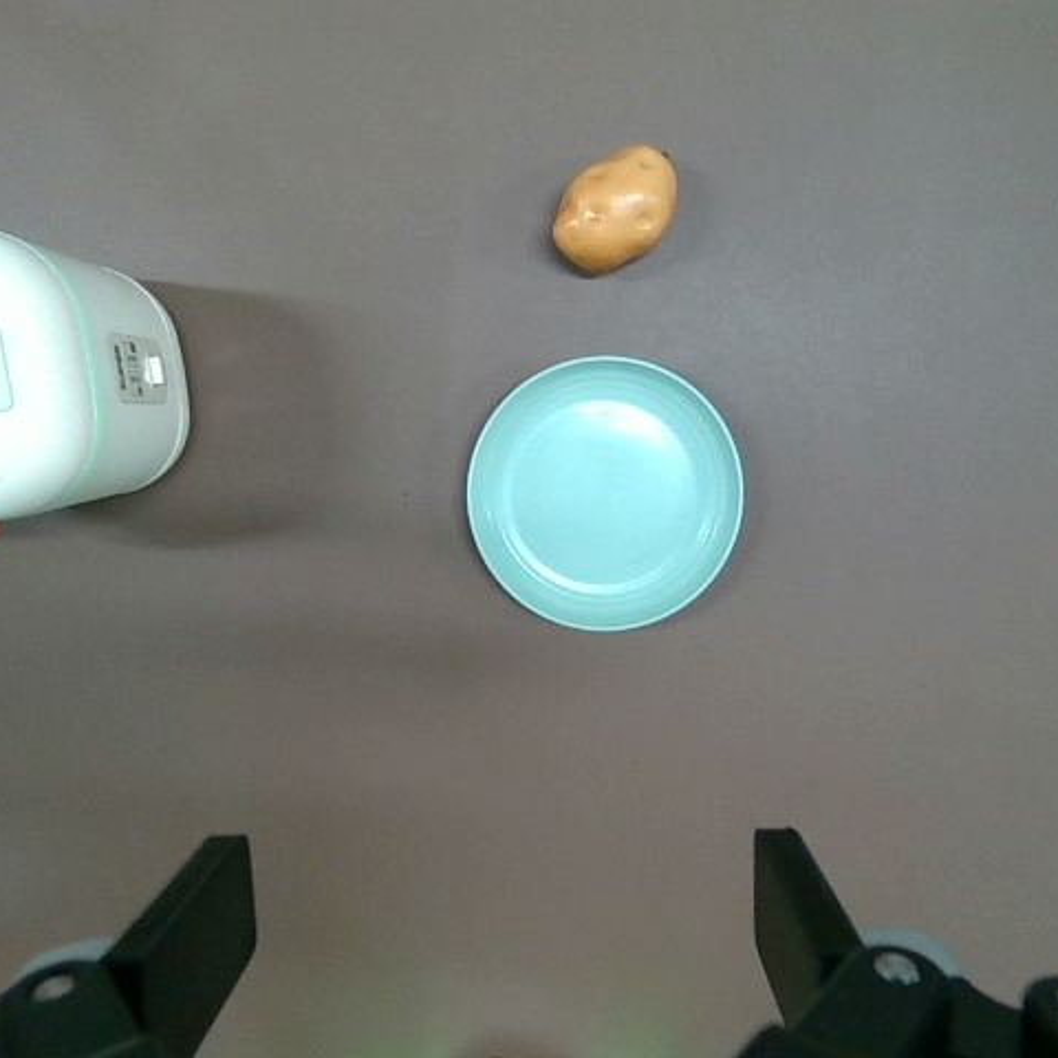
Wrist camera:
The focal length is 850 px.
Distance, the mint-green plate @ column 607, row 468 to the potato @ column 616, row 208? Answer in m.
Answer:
approx 0.180m
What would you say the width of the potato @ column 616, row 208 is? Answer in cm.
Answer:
8.9cm, roughly.
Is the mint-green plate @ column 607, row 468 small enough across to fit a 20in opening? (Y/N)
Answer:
Y
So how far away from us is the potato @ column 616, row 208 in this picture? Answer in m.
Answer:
I'd say 0.555m.
